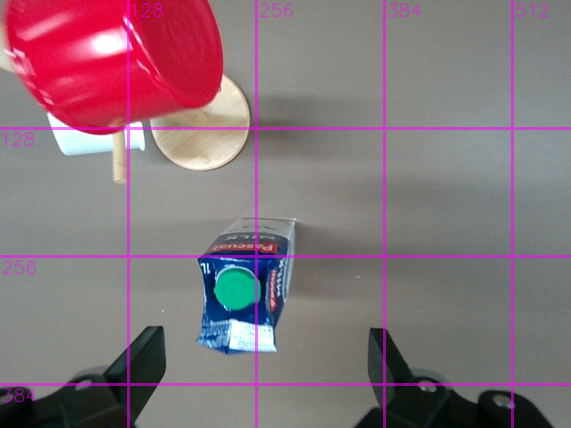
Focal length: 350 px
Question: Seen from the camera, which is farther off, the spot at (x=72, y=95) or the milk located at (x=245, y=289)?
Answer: milk located at (x=245, y=289)

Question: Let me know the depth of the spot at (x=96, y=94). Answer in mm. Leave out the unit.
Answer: 151

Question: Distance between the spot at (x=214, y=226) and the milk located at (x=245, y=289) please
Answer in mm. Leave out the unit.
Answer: 212

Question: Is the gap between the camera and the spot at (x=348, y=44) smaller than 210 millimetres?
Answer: No

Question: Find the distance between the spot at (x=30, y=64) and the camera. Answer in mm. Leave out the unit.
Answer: 146

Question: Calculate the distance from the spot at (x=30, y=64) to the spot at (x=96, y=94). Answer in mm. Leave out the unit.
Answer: 27

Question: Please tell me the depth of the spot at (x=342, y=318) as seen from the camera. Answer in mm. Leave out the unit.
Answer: 476

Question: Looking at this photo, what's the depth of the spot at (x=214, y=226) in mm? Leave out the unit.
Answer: 463

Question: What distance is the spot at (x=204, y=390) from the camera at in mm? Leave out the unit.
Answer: 505

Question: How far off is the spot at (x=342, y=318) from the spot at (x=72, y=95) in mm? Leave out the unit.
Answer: 413

